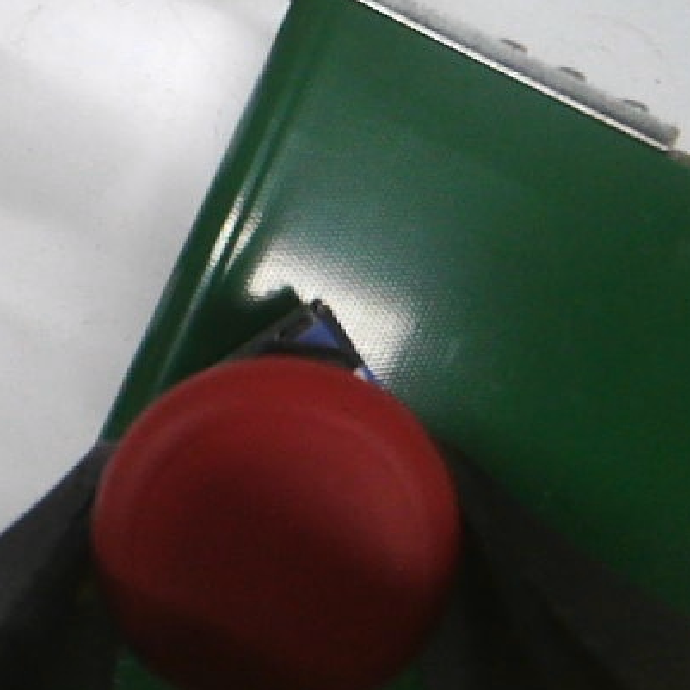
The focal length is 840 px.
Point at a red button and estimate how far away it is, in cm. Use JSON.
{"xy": [276, 530], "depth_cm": 9.4}
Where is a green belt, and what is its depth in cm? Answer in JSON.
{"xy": [548, 343], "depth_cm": 16.8}
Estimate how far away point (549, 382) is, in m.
0.17
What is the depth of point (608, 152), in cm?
16.6
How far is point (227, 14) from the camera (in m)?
0.23
